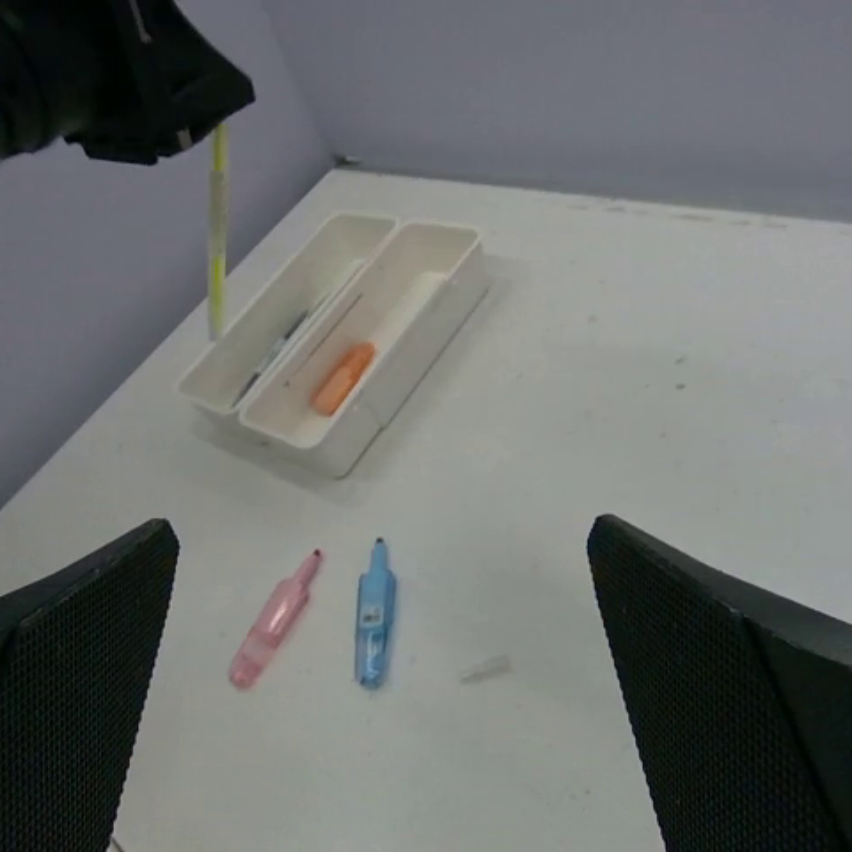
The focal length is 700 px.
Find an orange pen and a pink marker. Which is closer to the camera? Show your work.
Orange pen: pixel (341, 373), depth ≈ 65.1 cm
Pink marker: pixel (290, 599), depth ≈ 52.4 cm
Compare the depths: 52.4 < 65.1
Answer: pink marker
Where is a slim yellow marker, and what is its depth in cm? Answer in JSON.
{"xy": [219, 185], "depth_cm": 38.9}
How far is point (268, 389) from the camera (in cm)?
61.1
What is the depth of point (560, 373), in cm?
58.3
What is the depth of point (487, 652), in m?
0.458
